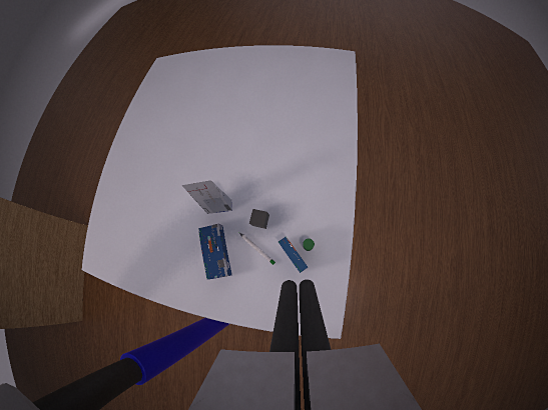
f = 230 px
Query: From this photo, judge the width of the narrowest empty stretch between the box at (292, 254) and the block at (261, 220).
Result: 4.2 centimeters
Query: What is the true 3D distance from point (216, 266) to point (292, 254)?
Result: 15.1 centimeters
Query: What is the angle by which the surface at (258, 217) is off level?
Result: 1°
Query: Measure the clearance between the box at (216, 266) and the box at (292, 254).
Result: 11.0 centimeters
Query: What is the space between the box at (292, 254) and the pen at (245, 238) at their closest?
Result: 2.8 centimeters
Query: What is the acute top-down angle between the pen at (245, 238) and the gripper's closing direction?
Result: 42°
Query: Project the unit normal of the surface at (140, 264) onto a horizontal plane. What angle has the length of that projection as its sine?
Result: 0°
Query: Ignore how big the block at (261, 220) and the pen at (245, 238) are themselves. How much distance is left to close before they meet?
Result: 2.4 centimeters
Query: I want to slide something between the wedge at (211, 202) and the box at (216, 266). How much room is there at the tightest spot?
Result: 2.9 centimeters
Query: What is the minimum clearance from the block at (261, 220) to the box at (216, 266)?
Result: 6.2 centimeters
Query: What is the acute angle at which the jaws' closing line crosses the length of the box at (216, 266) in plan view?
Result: 79°
